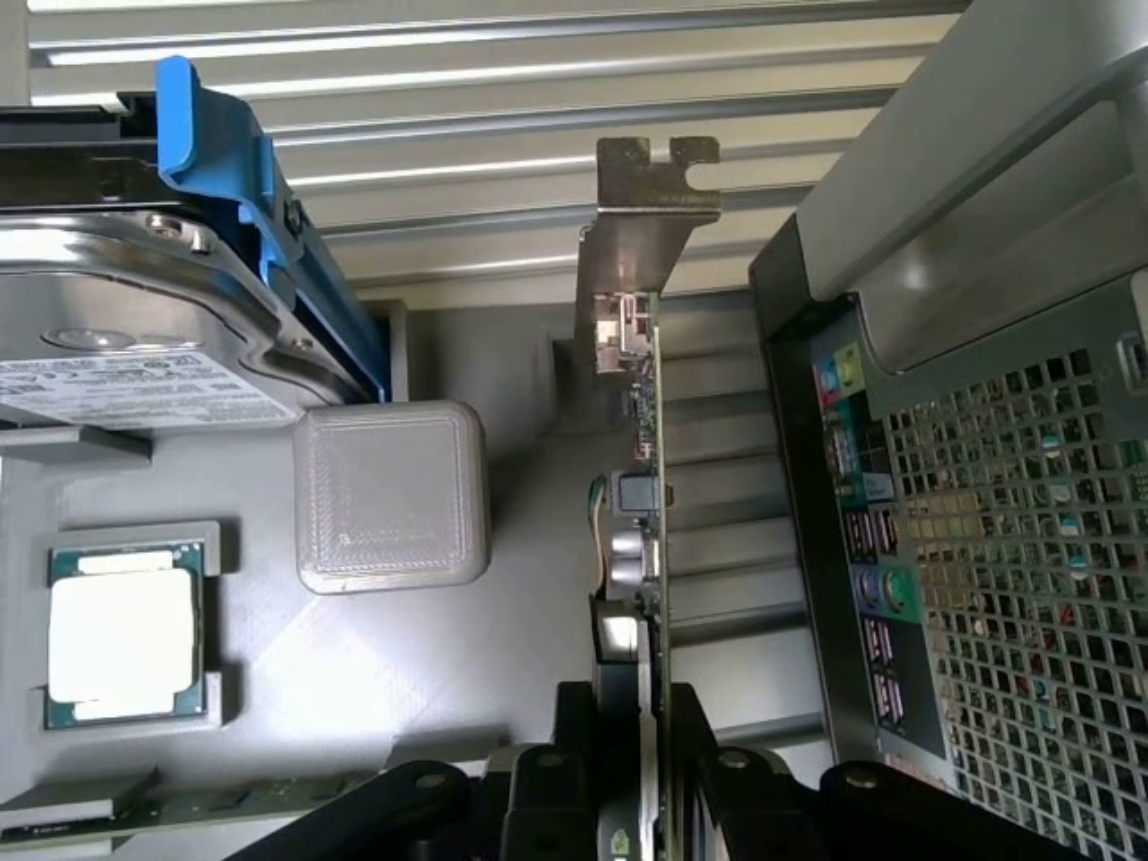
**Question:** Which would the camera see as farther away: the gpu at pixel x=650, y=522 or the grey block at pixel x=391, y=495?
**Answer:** gpu

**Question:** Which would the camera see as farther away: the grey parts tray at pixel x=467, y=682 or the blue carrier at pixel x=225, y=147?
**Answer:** grey parts tray

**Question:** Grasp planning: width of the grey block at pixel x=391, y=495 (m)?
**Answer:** 0.029

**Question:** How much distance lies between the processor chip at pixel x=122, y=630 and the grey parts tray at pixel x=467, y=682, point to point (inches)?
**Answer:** 4.3

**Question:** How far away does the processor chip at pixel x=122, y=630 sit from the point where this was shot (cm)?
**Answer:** 21.8

